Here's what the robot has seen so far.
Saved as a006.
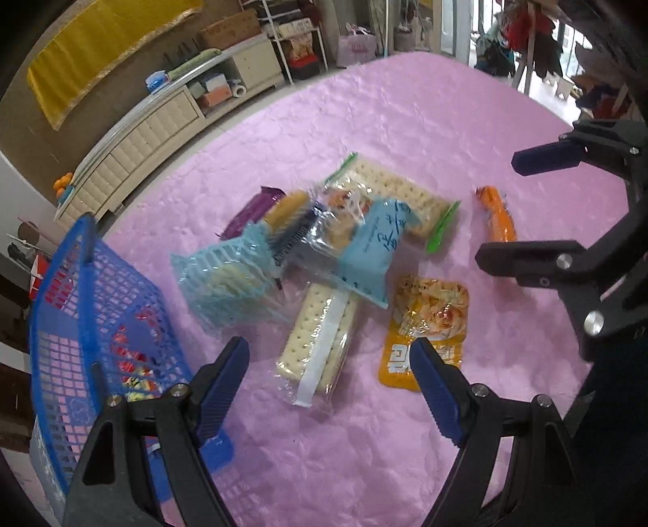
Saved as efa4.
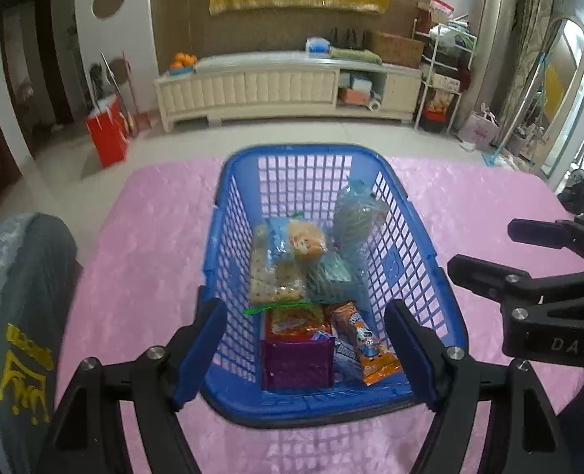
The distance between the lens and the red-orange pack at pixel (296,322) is 0.271m.
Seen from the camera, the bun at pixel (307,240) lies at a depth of 0.264m.
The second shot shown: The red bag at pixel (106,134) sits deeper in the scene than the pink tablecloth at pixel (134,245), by 0.761m.
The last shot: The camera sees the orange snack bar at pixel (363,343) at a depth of 0.222m.
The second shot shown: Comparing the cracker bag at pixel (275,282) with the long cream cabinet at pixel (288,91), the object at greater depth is the long cream cabinet.
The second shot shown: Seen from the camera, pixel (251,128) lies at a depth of 1.447m.
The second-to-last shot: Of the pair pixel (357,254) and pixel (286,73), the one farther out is pixel (286,73).
